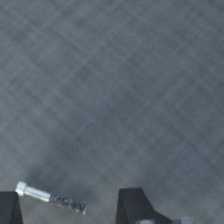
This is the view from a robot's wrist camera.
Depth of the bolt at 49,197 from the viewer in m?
I'd estimate 0.119 m.
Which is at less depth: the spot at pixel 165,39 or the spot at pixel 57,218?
The spot at pixel 57,218 is in front.
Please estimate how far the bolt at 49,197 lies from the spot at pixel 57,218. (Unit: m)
Roughly 0.013 m.
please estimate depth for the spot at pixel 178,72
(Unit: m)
Its depth is about 0.139 m.
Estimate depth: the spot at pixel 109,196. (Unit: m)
Close to 0.124 m.
